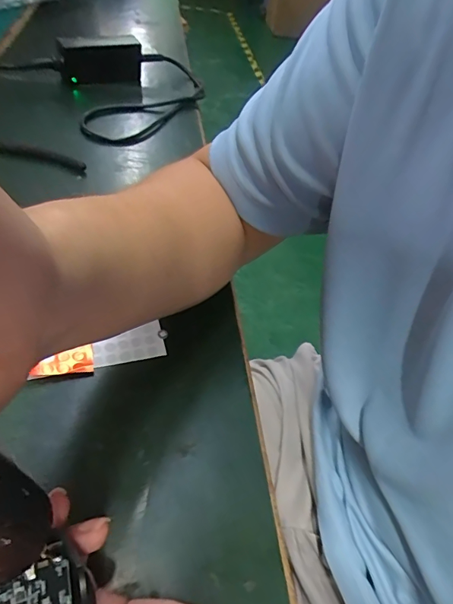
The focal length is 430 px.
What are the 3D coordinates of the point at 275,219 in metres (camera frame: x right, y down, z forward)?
(0.034, -0.058, 0.299)

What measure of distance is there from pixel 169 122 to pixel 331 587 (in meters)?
0.555

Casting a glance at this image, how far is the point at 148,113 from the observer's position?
1.953 feet

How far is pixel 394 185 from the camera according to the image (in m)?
0.238

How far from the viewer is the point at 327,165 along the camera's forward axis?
0.824ft

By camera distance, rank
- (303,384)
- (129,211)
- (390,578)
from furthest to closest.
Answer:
(303,384), (390,578), (129,211)

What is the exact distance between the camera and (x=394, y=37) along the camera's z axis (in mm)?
204

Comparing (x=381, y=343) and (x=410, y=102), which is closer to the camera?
(x=410, y=102)

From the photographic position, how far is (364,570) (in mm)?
326

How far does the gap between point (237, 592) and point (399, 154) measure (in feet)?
0.818

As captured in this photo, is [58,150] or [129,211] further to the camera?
[58,150]

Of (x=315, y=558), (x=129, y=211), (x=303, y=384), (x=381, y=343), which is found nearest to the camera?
(x=129, y=211)

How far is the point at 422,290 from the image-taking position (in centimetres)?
26.1

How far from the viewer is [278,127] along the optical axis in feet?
0.846

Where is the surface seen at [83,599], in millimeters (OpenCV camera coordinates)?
(-58, 121, 174)

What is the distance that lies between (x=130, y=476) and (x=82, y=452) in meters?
0.034

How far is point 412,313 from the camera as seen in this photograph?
272 millimetres

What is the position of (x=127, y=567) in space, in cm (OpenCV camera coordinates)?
(-5.2, 14.0, 22.5)

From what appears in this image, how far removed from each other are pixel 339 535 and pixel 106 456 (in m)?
0.201

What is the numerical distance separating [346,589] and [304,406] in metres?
0.155

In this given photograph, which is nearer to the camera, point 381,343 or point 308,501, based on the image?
point 381,343

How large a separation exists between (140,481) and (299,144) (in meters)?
0.223

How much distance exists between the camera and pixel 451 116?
0.679ft
